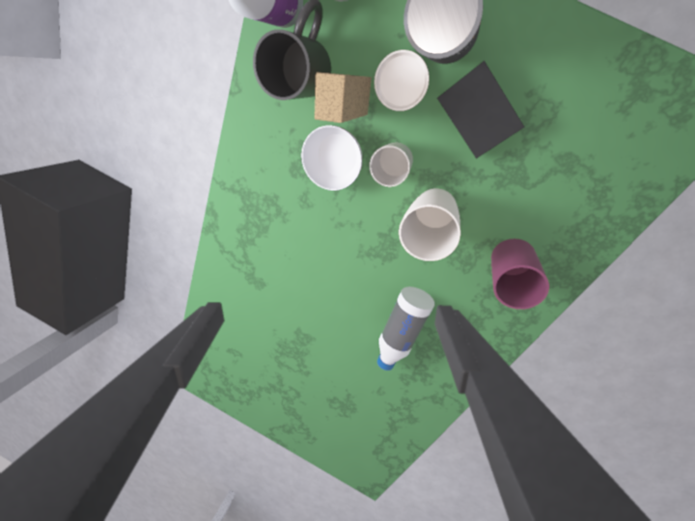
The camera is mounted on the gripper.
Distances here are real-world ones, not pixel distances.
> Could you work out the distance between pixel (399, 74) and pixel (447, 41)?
5 inches.
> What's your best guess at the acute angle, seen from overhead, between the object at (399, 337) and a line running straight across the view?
73°.
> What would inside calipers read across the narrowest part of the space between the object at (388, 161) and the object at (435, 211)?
1 inch.
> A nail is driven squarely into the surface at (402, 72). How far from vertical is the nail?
0°.
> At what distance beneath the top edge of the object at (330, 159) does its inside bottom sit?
1 inch.
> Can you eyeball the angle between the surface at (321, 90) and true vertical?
90°.
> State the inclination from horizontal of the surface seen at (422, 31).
0°.
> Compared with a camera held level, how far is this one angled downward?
59°.
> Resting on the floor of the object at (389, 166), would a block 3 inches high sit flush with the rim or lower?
No.
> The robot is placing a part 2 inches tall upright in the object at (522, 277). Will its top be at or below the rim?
Yes.
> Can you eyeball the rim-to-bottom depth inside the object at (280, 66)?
3 inches.
